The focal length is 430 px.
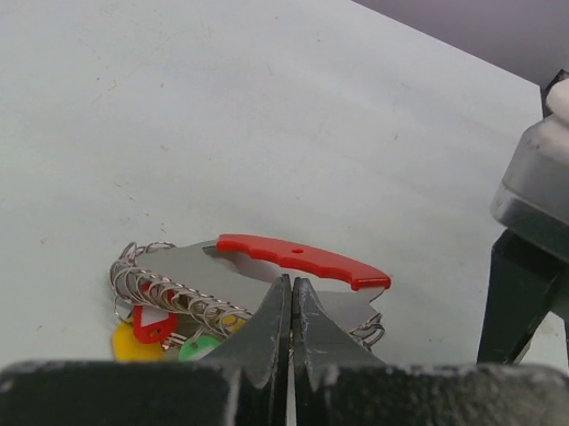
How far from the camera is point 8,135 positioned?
0.976 feet

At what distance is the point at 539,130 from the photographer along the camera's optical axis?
0.307ft

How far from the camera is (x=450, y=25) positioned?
636 millimetres

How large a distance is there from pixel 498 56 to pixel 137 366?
2.401ft

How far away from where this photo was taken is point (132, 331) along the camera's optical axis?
0.23m

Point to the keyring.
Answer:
(303, 262)

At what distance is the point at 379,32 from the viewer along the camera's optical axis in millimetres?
560

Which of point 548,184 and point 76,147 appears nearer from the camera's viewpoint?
point 548,184

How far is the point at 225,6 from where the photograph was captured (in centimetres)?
50.0

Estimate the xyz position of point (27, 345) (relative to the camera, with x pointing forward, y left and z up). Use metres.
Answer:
(0.211, 0.127, -0.066)

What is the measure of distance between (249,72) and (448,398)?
1.379 feet

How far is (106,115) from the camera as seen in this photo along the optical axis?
334 millimetres

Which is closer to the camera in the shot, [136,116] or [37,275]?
[37,275]

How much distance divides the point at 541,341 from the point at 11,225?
353 millimetres

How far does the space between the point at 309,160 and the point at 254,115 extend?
0.217 feet

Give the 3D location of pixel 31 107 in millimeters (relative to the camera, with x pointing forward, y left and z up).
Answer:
(320, 185, 77)

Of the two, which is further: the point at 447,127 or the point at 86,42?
the point at 447,127

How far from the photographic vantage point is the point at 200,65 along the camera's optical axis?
1.344ft
